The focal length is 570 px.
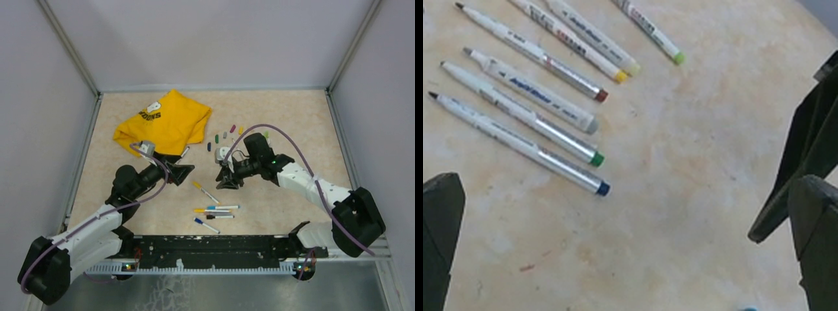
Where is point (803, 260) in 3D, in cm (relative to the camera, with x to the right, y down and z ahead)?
(4.2, 2.5, 14.0)

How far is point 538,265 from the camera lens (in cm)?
34.4

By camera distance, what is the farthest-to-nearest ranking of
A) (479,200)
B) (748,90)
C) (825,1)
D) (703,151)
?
(825,1)
(748,90)
(703,151)
(479,200)

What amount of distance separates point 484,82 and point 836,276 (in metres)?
0.317

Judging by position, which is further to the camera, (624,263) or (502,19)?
(502,19)

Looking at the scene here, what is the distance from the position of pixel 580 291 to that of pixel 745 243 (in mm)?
149

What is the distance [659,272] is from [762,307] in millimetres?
85

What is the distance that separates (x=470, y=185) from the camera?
1.151ft

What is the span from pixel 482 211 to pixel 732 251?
0.188m

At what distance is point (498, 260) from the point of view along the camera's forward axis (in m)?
0.333

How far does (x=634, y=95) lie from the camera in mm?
473

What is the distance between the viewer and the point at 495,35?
0.432 meters

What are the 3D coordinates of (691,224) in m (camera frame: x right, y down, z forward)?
(0.045, 0.050, 0.423)

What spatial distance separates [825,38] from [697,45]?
24.3 cm

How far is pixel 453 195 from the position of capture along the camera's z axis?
14.3 cm

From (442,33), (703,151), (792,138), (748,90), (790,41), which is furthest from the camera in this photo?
(790,41)

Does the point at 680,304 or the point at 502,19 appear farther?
the point at 502,19

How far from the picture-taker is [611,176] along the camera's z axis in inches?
16.17

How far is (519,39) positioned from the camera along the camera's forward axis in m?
0.430

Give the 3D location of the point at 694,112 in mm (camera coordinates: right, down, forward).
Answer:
(56, -38, 499)

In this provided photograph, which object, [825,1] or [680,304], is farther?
[825,1]

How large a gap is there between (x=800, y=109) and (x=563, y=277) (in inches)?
6.70

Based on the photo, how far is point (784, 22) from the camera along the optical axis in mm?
685
